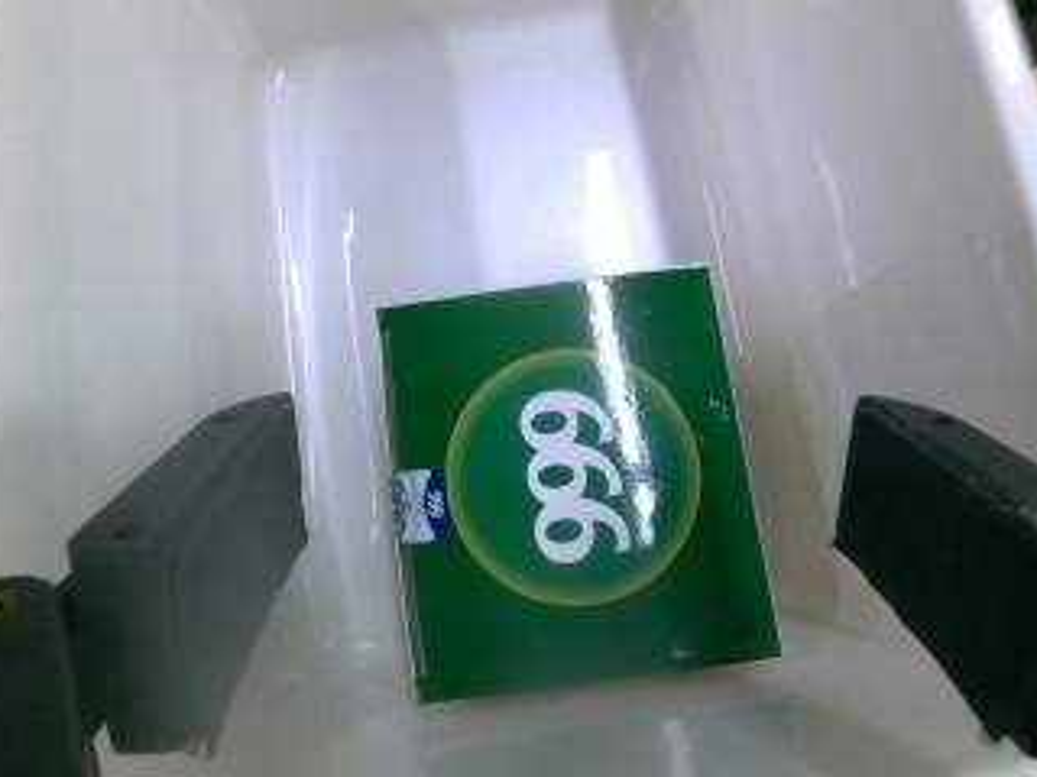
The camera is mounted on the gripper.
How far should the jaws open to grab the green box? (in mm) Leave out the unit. 74
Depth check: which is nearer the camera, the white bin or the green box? green box
